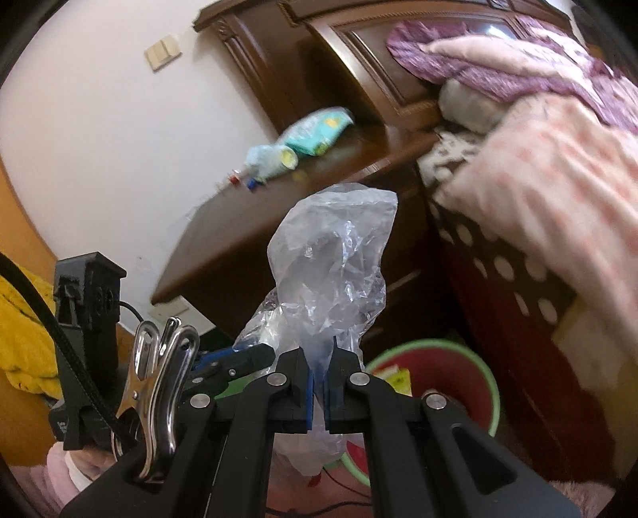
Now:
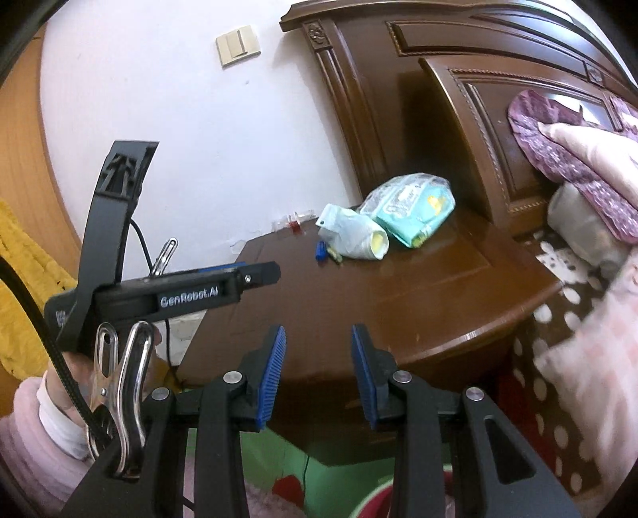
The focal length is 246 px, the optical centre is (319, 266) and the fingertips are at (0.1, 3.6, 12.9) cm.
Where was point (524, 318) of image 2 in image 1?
[414, 172]
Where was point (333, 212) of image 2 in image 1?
[255, 151]
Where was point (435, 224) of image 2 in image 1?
[333, 136]
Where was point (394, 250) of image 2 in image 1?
[303, 162]
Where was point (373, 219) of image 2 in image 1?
[283, 145]
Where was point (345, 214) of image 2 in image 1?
[264, 149]
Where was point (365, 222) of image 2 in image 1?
[277, 148]
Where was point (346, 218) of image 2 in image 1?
[264, 151]
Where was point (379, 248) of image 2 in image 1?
[289, 161]
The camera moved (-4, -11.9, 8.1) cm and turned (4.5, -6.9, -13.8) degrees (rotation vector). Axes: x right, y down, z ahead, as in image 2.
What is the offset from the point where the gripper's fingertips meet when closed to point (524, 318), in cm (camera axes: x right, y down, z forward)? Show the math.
Same point in image 1: (414, 172)
Lens distortion: too large to triangulate
Estimated depth ≈ 16.8 cm
Right of the camera ≈ 19.4 cm
Down from the camera ≈ 4.9 cm
From the fingertips = (right, down, depth) − fingertips = (19.4, 4.9, 16.8) − (0.1, 3.6, 12.9) = (19.3, 1.3, 3.9) cm
Is that point where the fingertips would close? no
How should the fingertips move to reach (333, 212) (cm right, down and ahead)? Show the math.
Same point in image 1: (255, 151)
Lens distortion: too large to triangulate
Estimated depth ≈ 36.9 cm
Right of the camera ≈ 2.3 cm
Down from the camera ≈ -8.4 cm
From the fingertips = (right, down, depth) − fingertips = (2.3, -8.4, 36.9) − (0.1, 3.6, 12.9) = (2.2, -12.0, 24.0) cm
Is that point where the fingertips would close? no
